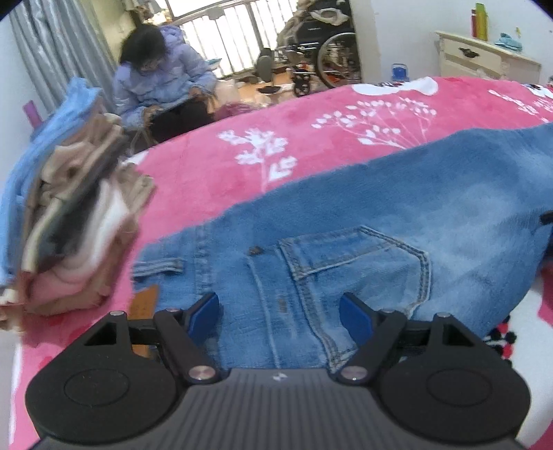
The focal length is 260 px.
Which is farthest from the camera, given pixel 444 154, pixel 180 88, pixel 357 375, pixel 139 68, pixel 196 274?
pixel 180 88

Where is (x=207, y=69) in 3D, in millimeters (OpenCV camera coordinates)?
(-357, -842, 1069)

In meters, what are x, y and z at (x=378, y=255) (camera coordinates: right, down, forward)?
(0.070, 0.013, 0.170)

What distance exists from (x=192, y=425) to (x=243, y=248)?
0.16 meters

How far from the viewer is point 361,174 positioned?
0.22 metres

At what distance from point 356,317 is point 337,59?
2009 millimetres

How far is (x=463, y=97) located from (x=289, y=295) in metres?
0.49

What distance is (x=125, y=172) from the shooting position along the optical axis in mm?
316

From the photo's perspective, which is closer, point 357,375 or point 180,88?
point 357,375

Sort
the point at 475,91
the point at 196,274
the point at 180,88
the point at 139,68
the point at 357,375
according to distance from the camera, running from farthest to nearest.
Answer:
the point at 180,88
the point at 139,68
the point at 475,91
the point at 196,274
the point at 357,375

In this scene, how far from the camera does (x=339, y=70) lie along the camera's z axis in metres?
1.61

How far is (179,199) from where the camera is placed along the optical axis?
306mm

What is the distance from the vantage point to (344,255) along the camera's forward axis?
7.01 inches

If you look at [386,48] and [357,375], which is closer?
[357,375]

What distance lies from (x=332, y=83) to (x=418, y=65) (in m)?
0.66

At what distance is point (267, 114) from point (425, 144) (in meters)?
0.27

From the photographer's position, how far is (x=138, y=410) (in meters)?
0.04

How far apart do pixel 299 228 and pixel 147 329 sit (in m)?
0.14

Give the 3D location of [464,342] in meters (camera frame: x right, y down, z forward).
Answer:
(0.064, 0.036, 0.066)

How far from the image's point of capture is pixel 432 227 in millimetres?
178

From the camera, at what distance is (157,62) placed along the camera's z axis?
2.768 feet

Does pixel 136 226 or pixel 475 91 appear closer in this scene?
pixel 136 226

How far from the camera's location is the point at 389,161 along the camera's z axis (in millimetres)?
224
